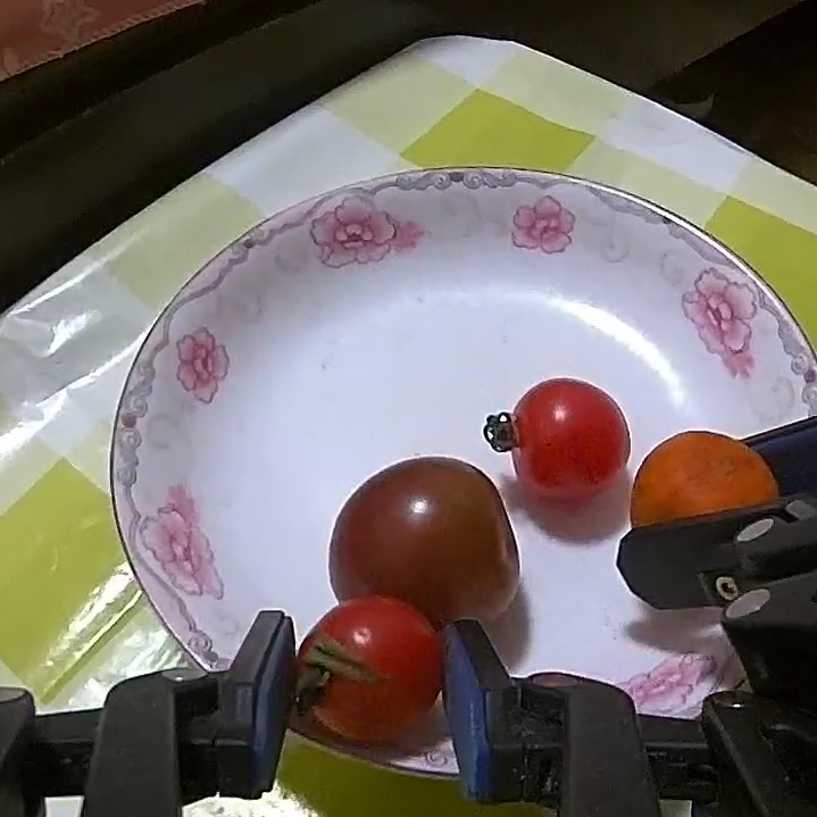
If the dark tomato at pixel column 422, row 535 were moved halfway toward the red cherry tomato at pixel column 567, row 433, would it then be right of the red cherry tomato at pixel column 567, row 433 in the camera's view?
no

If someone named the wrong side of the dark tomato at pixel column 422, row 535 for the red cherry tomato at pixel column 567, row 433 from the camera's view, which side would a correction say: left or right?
right

